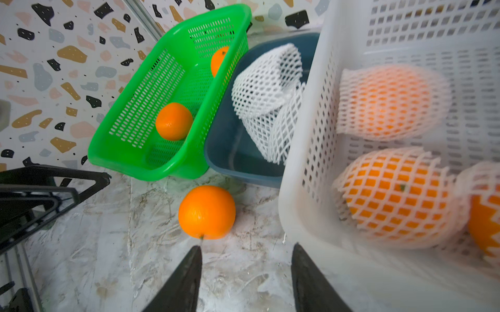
Can you confirm whether the orange at (207, 209) is wider than 1.8 in? Reply YES or NO.

YES

Camera-relative depth: does the green basket at (172, 77) move closer or farther to get to the orange at (207, 209)?

closer

Which is it for the green basket at (172, 77) to reach the dark blue bin at (233, 156): farther from the camera, or closer to it?

closer

Which direction on screen, down or up, brings the orange at (207, 209) to the green basket at (172, 77)?

up

With respect to the image's vertical axis, is the dark blue bin at (233, 156) displaced down or up from the orange at (207, 209)?

up

